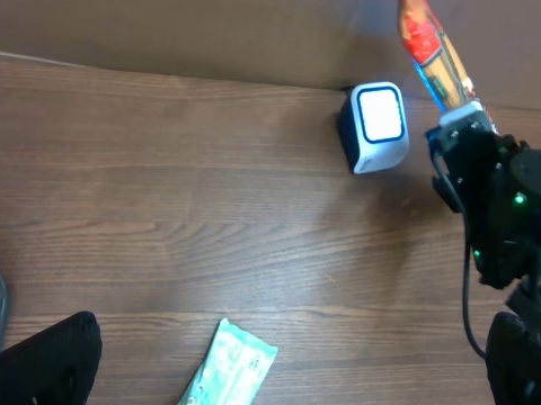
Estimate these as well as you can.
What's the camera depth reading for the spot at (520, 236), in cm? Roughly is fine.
The spot at (520, 236) has a depth from the camera of 30 cm.
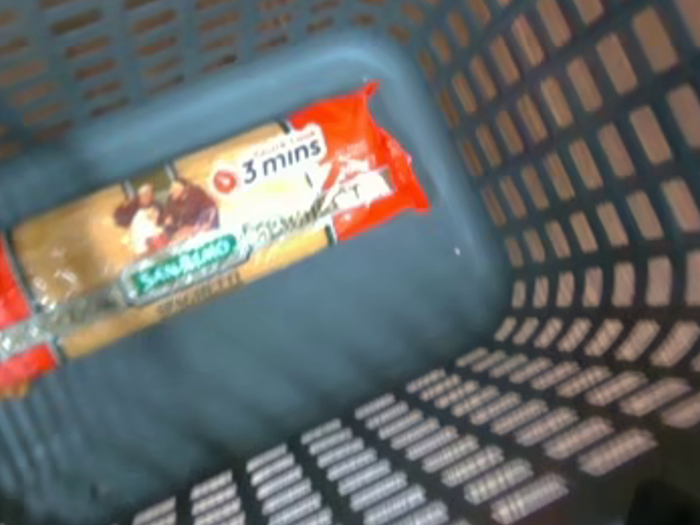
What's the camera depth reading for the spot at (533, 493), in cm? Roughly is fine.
The spot at (533, 493) has a depth from the camera of 23 cm.
